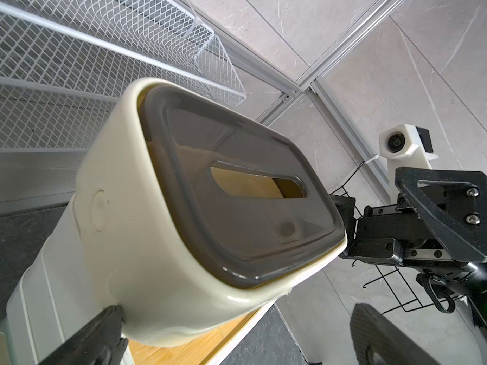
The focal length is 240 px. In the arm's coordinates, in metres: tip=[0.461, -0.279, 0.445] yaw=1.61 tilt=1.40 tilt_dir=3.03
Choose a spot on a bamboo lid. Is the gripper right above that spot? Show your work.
Bamboo lid: pixel (180, 358)
Going straight down, the gripper lands at: (169, 357)
Gap right in the image ≈ 0.007 m
Gap up in the image ≈ 0.001 m
Image right, in the arm's axes = (cos(yaw), sin(yaw)) = (cos(1.61), sin(1.61)) = (-0.039, 0.999)
Image up, in the arm's axes = (-sin(yaw), cos(yaw)) = (-0.999, -0.039)
Move = gap right × image right + gap up × image up = 0.007 × (-0.039, 0.999) + 0.001 × (-0.999, -0.039) = (-0.001, 0.007) m
Target = tip + move = (0.461, -0.279) + (-0.001, 0.007) = (0.460, -0.272) m
Distance to move = √((-0.001)² + 0.007²) = 0.007 m
Lined up (within 0.02 m)? 0.007 < 0.02, so yes
